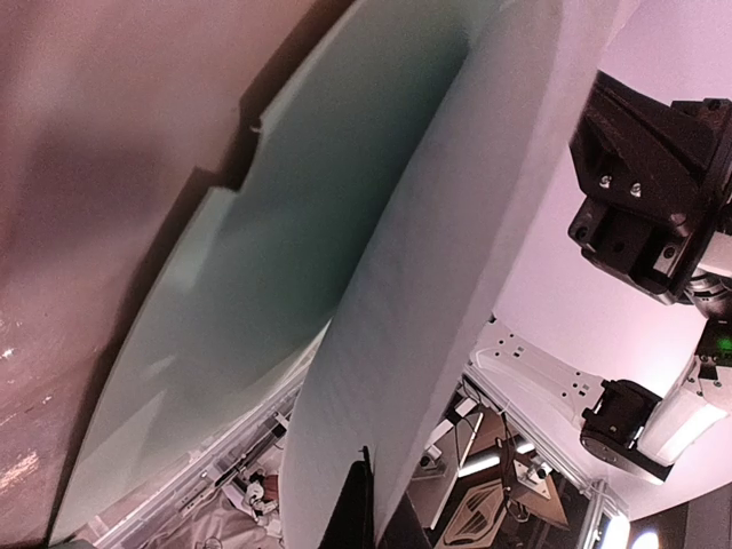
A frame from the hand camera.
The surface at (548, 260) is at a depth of 682 millimeters.
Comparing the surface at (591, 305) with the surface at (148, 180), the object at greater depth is the surface at (591, 305).
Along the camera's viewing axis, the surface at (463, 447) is 954 millimeters out.
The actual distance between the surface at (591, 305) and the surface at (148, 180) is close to 759 millimeters.
